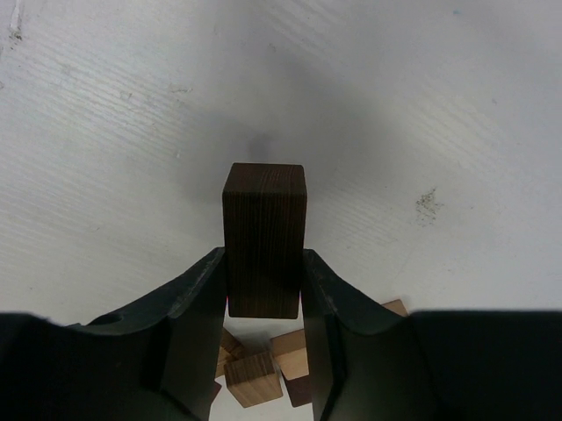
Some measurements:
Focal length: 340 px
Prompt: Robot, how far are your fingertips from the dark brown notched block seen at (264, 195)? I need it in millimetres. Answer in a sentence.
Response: The gap from the gripper tips to the dark brown notched block seen at (264, 195) is around 40 mm.

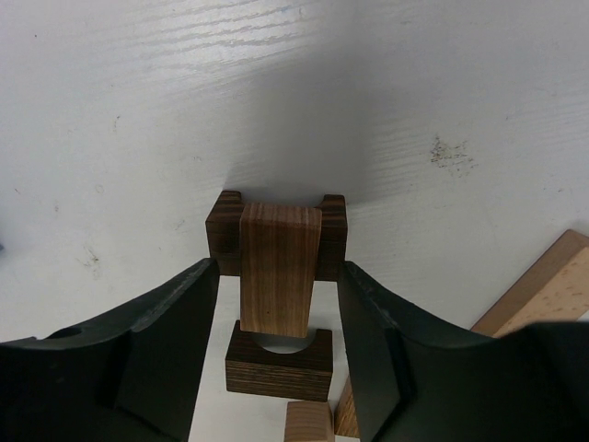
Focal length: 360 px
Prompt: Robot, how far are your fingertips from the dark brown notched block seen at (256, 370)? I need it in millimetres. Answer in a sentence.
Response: The gap from the gripper tips to the dark brown notched block seen at (256, 370) is around 81 mm.

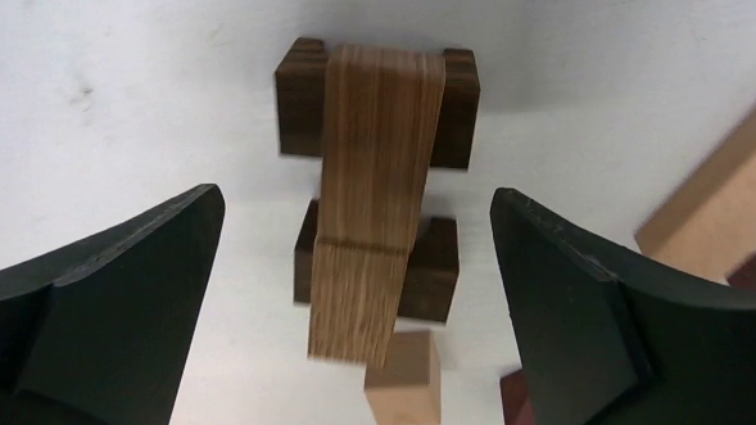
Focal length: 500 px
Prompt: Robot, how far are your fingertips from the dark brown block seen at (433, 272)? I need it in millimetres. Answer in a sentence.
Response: The gap from the gripper tips to the dark brown block seen at (433, 272) is around 50 mm.

